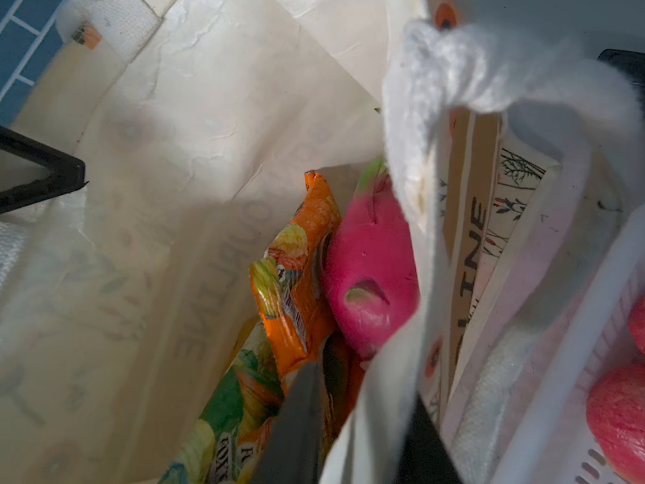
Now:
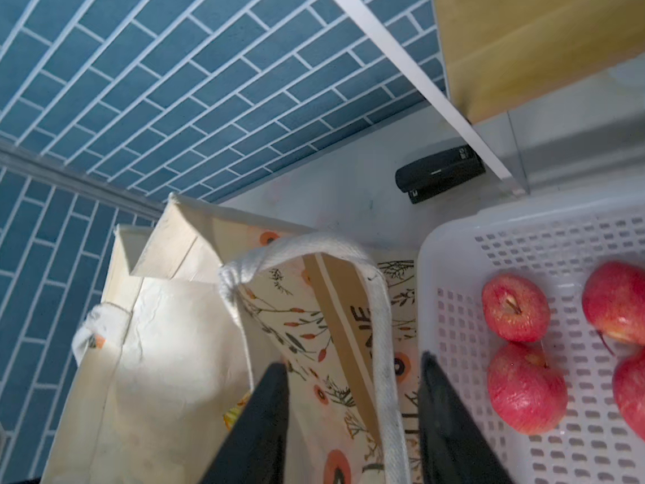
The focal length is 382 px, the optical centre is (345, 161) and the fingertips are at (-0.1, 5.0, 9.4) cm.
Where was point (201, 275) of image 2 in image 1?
[318, 16]
